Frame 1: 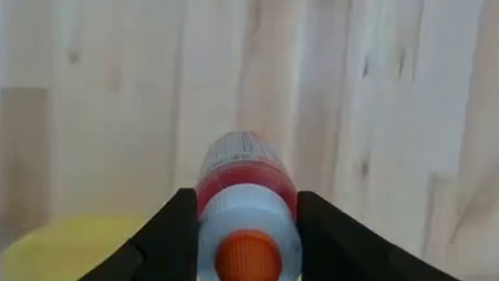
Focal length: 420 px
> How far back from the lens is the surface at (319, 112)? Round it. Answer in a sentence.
From the lens, the surface at (319, 112) is about 32 cm away.
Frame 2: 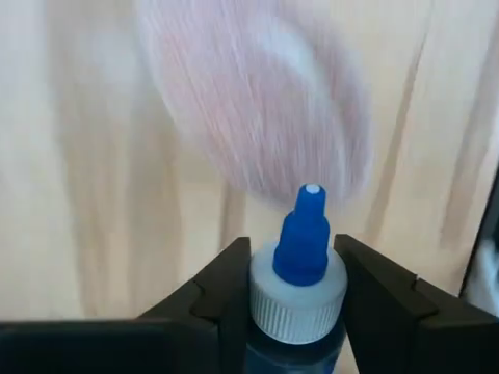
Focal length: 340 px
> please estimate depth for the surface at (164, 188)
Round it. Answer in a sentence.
The surface at (164, 188) lies at roughly 19 cm from the camera.
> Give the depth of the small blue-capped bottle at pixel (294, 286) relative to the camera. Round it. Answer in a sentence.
As far as I can tell, the small blue-capped bottle at pixel (294, 286) is 8 cm from the camera.
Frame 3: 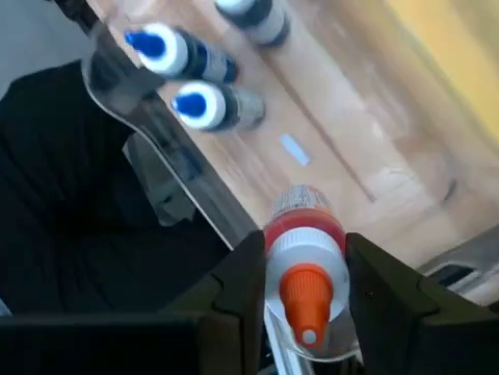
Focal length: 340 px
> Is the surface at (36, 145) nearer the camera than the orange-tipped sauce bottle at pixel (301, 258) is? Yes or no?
no
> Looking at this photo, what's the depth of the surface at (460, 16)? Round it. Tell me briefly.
The surface at (460, 16) sits 24 cm from the camera.
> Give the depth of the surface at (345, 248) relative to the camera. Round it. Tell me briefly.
The surface at (345, 248) is at a depth of 10 cm.
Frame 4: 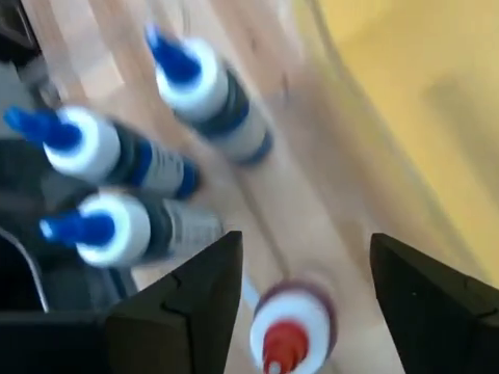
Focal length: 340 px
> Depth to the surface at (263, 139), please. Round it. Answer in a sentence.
The surface at (263, 139) has a depth from the camera of 21 cm.
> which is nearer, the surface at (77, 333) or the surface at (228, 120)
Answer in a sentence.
In this photo, of the surface at (77, 333) and the surface at (228, 120), the one closer to the camera is the surface at (77, 333).
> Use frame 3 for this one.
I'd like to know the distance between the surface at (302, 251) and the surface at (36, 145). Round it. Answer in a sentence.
The surface at (302, 251) and the surface at (36, 145) sit about 66 cm from each other.
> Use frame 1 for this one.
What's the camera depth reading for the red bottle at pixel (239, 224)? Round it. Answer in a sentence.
The camera sees the red bottle at pixel (239, 224) at a depth of 9 cm.
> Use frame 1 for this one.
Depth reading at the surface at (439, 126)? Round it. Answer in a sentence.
Seen from the camera, the surface at (439, 126) lies at a depth of 34 cm.
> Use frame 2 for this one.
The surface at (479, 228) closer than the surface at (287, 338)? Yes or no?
no
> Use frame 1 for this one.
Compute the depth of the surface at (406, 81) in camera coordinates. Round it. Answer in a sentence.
The distance from the camera to the surface at (406, 81) is 33 cm.
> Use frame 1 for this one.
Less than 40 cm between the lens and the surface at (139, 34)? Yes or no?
yes
